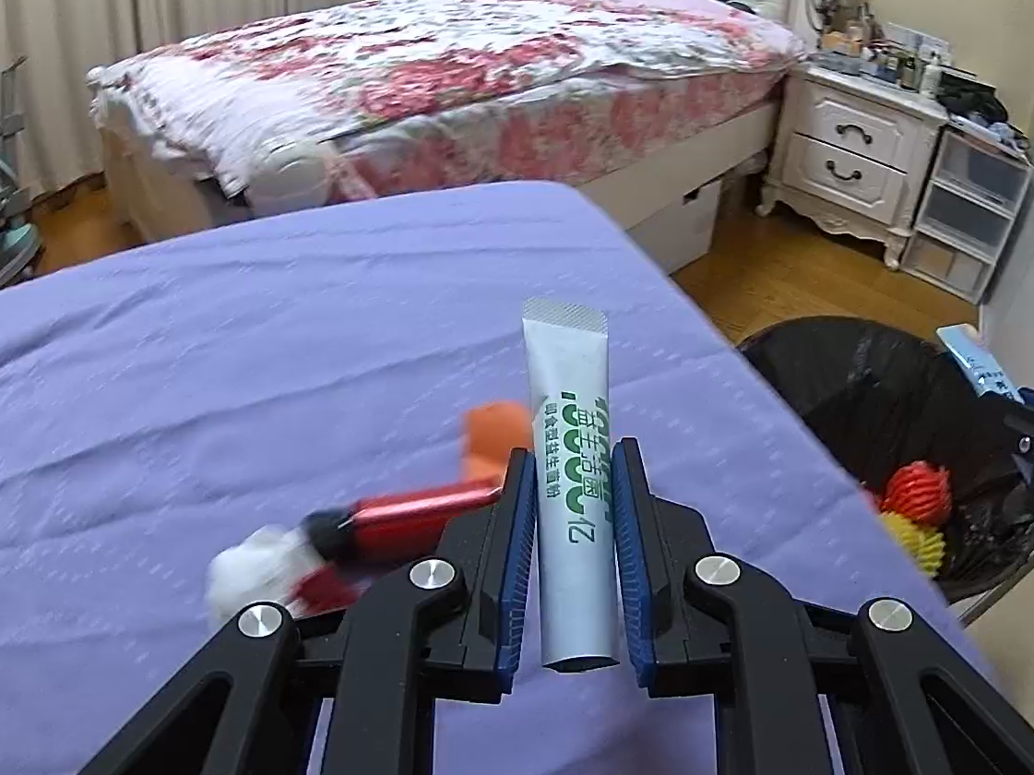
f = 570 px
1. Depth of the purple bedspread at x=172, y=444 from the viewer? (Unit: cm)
I'd say 20.7 centimetres.
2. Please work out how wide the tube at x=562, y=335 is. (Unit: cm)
Something like 1.4 centimetres.
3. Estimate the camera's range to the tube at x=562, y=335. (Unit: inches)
Somewhere near 5.6 inches.
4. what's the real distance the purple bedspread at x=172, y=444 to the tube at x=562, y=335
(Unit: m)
Close to 0.198 metres.
